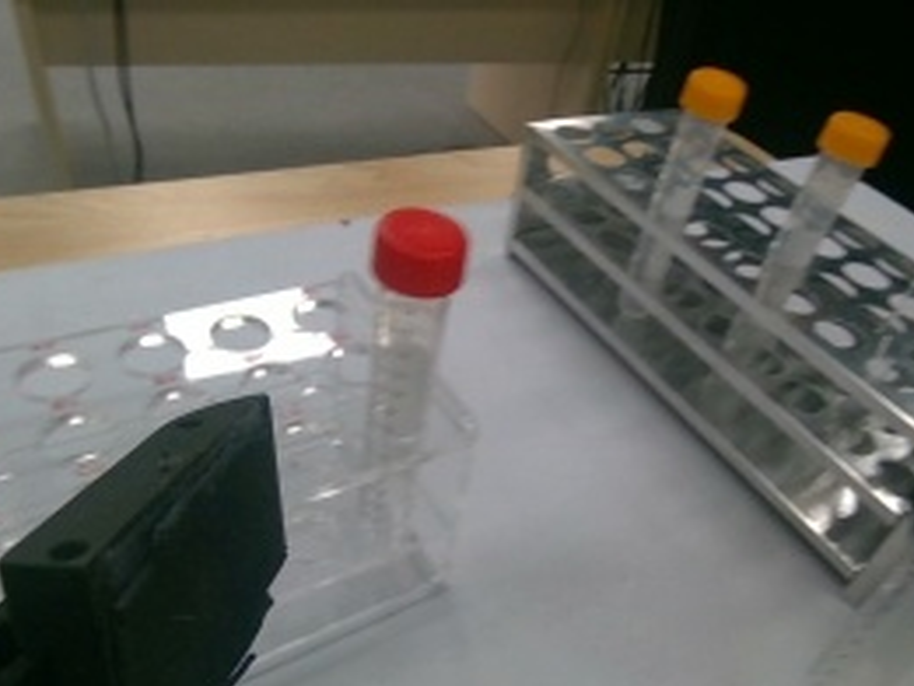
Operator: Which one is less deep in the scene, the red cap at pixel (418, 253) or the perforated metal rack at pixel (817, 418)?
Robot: I'd say the red cap.
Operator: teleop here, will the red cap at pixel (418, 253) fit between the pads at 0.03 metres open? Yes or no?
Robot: yes
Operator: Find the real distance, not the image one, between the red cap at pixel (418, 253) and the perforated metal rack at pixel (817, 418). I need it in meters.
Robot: roughly 0.174 metres
